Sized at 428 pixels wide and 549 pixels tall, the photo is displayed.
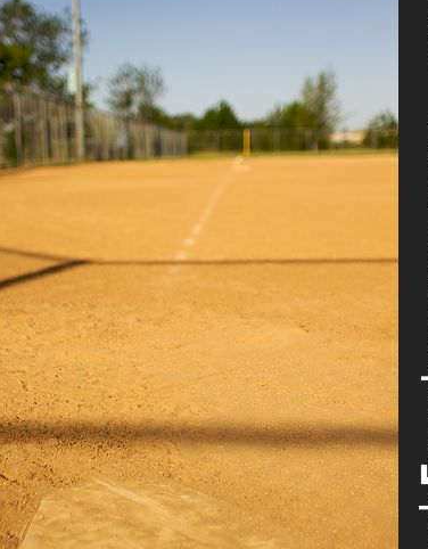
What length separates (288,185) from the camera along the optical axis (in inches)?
704

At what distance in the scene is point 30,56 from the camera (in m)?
43.9

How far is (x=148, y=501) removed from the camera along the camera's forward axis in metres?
2.06

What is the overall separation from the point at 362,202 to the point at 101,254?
7341 millimetres

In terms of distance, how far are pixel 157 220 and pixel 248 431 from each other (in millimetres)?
7204

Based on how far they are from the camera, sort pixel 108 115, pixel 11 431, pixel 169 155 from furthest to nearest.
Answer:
pixel 169 155
pixel 108 115
pixel 11 431

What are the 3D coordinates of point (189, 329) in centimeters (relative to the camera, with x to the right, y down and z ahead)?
(-14, 32, 403)

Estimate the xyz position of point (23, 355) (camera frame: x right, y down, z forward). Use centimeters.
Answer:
(-97, 41, 349)

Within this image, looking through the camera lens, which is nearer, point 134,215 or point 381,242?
point 381,242

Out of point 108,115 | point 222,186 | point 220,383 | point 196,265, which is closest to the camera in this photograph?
point 220,383

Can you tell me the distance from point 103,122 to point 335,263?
32452 millimetres

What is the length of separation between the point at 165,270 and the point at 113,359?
100 inches

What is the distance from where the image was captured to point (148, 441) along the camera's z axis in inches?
98.4

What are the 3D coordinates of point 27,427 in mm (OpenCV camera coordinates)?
(-711, 585, 2608)

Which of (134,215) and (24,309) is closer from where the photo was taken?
(24,309)

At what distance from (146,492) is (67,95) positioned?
169 feet

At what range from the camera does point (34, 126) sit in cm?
2566

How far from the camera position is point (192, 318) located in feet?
14.1

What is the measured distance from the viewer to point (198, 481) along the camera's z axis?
7.22 ft

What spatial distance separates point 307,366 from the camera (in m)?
3.40

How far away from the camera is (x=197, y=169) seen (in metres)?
27.1

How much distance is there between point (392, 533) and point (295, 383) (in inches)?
49.3
